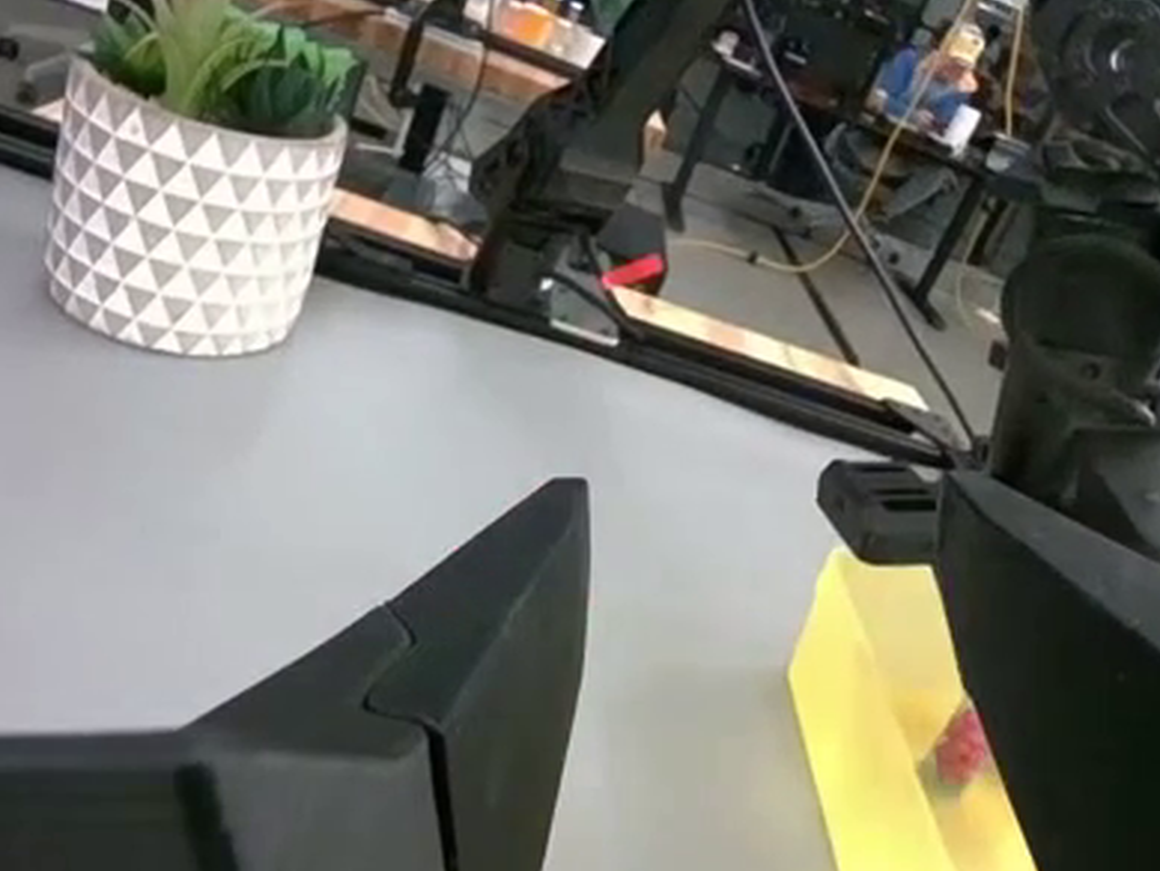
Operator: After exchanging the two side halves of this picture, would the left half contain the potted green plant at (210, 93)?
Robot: no
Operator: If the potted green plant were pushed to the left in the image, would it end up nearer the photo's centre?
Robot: no
